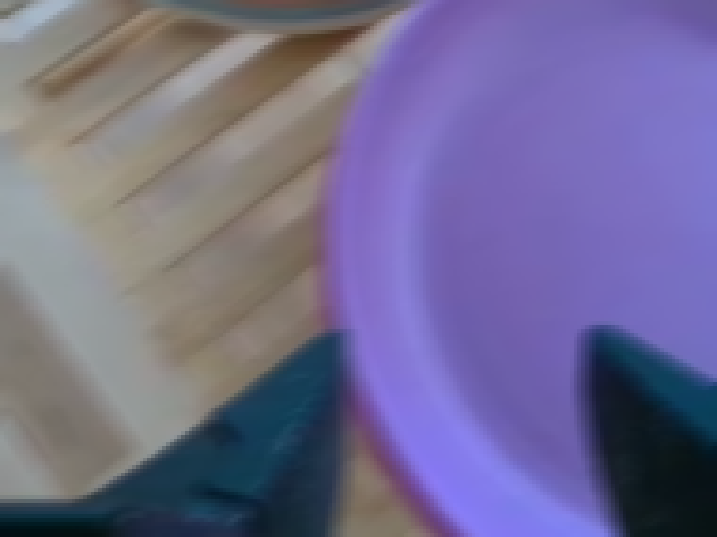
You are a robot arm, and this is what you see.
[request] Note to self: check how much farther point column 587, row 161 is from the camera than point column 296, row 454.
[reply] It's 0.123 meters farther away.
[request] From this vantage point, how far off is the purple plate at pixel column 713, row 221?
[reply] The purple plate at pixel column 713, row 221 sits about 0.192 meters away.
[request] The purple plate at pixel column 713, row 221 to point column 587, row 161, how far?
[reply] I get 0.040 meters.
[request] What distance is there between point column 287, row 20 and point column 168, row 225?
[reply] Roughly 0.075 meters in a straight line.
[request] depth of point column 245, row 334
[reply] Around 0.216 meters.
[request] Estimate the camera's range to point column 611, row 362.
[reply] Depth: 0.090 meters.
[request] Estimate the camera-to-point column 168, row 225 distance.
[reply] 0.223 meters or so.
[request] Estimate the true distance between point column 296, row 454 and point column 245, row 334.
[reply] roughly 0.148 meters
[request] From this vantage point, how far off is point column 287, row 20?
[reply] It's about 0.218 meters away.
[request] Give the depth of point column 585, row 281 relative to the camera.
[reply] 0.187 meters, roughly.
